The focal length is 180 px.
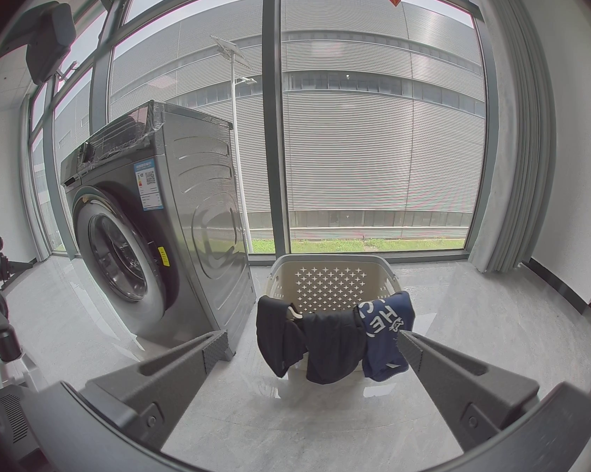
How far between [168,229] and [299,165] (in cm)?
84.9

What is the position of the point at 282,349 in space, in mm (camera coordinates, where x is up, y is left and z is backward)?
(-285, 35, -412)

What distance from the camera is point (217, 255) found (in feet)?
1.858

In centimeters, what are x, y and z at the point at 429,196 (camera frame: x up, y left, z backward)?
(27.7, -90.7, -104.3)

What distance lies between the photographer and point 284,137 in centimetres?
98.6

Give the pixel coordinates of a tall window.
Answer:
(272, 111)

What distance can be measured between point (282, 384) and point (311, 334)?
0.303 m

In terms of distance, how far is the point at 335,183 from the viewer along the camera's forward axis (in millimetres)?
1077

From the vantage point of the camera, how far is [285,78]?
2.773 feet

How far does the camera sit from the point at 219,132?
55.0 centimetres

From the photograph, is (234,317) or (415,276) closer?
(234,317)

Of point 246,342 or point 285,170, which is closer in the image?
point 246,342

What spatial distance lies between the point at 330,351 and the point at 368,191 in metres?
0.959

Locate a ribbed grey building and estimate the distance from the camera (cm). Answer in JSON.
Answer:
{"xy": [384, 134], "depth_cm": 92.7}

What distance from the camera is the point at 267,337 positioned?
0.426m

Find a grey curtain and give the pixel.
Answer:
(522, 147)

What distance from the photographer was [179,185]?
0.389m

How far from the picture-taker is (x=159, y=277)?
394 millimetres

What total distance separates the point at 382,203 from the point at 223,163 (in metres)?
0.953
